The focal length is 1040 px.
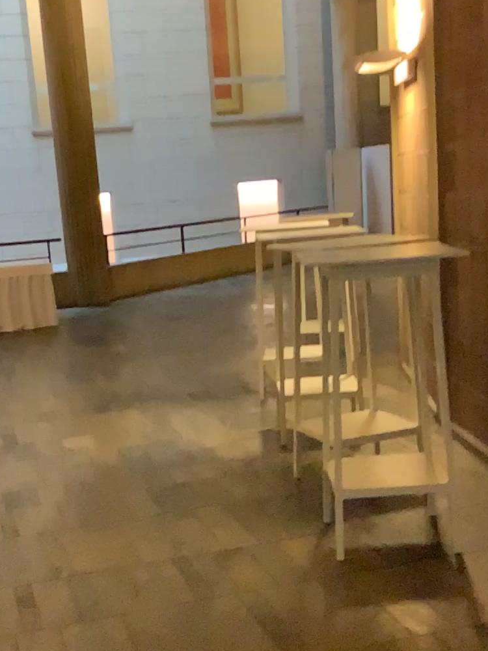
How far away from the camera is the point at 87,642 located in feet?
11.2

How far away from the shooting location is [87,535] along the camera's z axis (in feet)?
14.8

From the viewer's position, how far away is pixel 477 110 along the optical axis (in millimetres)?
5021

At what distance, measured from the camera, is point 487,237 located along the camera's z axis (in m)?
4.93

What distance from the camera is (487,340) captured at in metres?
5.02

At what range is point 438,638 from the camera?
10.7 feet

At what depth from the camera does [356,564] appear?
3949 mm

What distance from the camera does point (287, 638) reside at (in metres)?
3.35
